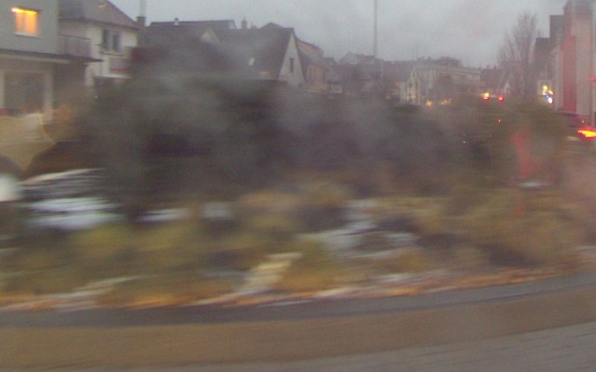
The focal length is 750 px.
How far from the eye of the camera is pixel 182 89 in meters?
5.42

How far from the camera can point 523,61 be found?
43544mm

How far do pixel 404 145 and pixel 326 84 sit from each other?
144cm

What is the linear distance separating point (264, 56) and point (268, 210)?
109 inches

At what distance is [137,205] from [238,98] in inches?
62.6

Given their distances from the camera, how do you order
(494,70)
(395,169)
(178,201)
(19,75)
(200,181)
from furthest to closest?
(494,70) > (19,75) > (395,169) > (178,201) > (200,181)

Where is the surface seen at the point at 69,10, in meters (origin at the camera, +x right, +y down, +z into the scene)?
(-13.46, -9.97, 44.39)

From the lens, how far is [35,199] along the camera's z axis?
6.99 m

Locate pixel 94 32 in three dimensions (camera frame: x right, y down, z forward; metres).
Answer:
(-12.33, -9.00, 45.81)

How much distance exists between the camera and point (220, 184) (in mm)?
5530

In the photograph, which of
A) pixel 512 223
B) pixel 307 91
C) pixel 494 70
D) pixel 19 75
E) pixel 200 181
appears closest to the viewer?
pixel 200 181

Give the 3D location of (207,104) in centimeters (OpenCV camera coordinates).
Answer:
(-62, -55, 524)

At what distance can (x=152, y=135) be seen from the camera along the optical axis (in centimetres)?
526

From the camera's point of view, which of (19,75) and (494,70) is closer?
(19,75)

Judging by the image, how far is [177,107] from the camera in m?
5.23

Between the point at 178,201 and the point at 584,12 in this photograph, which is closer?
the point at 178,201

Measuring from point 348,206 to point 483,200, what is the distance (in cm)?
121

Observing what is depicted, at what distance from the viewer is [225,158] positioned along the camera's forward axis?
17.4ft

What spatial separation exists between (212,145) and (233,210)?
3.32 ft

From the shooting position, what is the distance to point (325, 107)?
829 centimetres

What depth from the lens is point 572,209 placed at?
665cm

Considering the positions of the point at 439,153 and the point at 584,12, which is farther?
the point at 584,12

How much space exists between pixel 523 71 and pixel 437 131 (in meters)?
36.5
